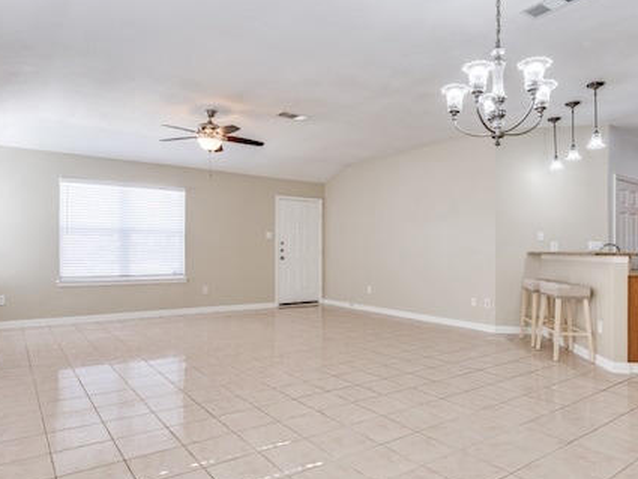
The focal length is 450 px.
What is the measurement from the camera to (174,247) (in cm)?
739

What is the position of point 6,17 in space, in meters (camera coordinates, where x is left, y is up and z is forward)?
(2.03, 1.44, 3.00)

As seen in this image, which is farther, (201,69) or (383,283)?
(383,283)

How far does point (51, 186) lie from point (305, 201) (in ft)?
13.7

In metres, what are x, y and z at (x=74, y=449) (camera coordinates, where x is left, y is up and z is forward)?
(1.37, -1.18, 2.56)

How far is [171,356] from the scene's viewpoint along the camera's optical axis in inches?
183

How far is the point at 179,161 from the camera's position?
7.16m

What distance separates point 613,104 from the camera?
4.73m

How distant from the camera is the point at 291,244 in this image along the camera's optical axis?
8573 mm

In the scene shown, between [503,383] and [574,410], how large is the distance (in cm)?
65

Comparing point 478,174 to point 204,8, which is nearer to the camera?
point 204,8

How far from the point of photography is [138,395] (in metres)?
3.46

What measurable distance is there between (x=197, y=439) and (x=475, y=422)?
1729mm

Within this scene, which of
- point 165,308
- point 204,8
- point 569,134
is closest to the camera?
point 204,8

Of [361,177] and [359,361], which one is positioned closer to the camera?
[359,361]

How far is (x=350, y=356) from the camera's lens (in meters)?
4.65

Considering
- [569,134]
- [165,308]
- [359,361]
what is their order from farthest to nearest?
[165,308], [569,134], [359,361]

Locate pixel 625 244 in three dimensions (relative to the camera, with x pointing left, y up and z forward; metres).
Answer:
(-4.04, -0.06, 5.90)

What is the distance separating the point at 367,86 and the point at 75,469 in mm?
3637

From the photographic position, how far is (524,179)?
5.87 metres

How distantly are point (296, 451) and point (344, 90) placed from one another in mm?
3217

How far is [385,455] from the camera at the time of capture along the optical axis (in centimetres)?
244

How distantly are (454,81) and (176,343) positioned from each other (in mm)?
4062
